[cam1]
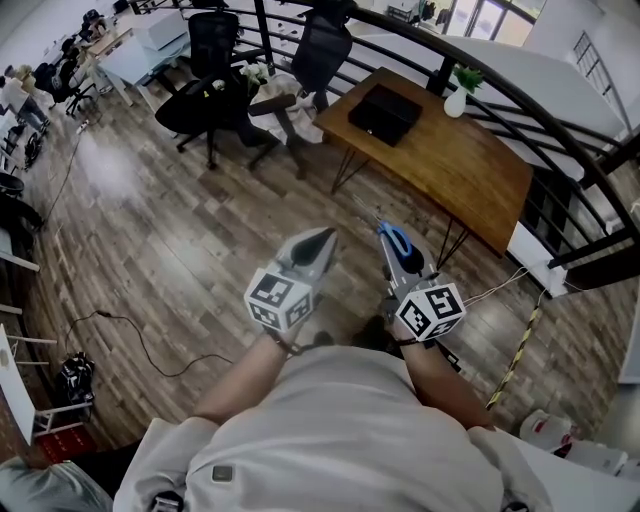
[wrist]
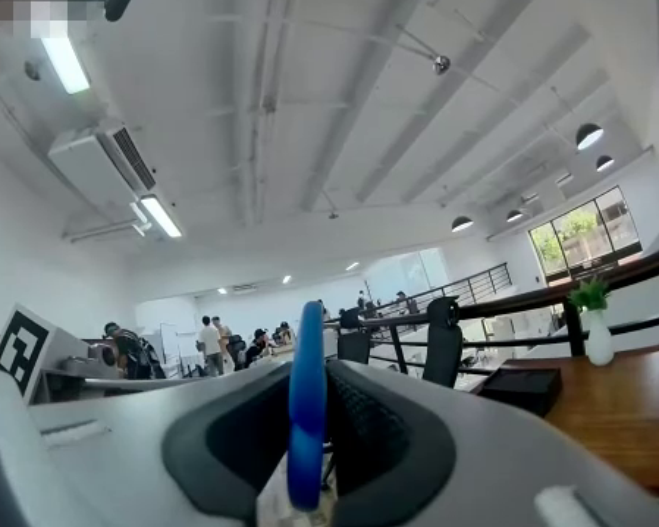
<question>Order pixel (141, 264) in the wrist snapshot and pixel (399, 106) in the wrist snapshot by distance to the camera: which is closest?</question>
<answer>pixel (399, 106) in the wrist snapshot</answer>
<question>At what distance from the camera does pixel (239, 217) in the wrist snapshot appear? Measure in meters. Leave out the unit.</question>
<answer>4.48</answer>
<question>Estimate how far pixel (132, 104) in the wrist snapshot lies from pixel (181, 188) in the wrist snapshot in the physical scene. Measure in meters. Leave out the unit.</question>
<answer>1.62</answer>
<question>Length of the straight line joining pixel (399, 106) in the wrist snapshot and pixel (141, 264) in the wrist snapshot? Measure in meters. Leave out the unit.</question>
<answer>5.72</answer>
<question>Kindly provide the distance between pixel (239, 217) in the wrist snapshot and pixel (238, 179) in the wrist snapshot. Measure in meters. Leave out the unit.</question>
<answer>1.29</answer>
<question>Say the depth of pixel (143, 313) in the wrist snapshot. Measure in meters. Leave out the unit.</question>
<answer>3.94</answer>
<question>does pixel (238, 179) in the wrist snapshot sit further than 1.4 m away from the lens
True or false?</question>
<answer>true</answer>
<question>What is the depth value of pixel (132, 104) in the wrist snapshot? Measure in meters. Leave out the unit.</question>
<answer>1.46</answer>
